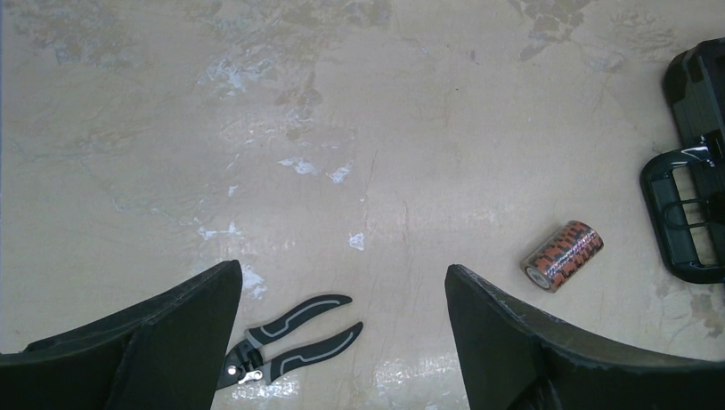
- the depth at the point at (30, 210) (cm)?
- approximately 36.4cm
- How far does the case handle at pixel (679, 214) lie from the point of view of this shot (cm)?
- approximately 39.1cm
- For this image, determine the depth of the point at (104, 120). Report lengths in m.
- approximately 0.377m
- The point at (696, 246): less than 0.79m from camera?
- yes
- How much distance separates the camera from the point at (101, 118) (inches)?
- approximately 14.8in
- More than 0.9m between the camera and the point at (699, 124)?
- no
